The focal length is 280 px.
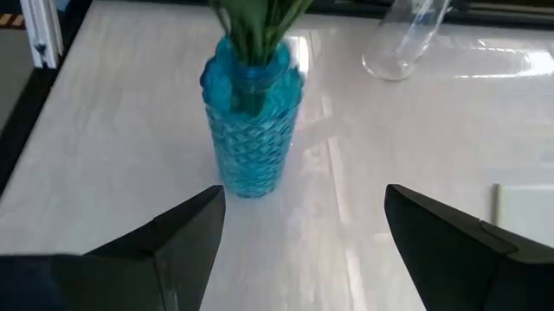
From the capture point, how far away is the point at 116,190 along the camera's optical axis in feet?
0.781

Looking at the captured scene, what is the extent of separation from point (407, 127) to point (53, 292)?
309 millimetres

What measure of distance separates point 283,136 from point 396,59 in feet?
0.768

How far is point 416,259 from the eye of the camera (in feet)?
0.283

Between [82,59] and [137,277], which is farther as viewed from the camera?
[82,59]

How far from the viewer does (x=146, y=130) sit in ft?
0.879

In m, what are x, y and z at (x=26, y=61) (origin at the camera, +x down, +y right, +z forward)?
(-0.097, -0.265, 0.297)

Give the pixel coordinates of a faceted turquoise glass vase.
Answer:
[249,121]

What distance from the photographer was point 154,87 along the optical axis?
292 mm

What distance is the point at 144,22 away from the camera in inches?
13.31

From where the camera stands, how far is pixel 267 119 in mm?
151

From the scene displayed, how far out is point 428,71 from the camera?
0.335 metres

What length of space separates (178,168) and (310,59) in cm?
19.3

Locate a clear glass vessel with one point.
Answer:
[402,39]

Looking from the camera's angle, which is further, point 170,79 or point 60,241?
point 170,79

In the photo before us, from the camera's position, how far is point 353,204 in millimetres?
248

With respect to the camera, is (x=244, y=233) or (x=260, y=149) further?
(x=244, y=233)

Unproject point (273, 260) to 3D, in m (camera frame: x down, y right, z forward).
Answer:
(0.085, -0.001, 0.221)

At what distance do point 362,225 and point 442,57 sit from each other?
25.1 centimetres
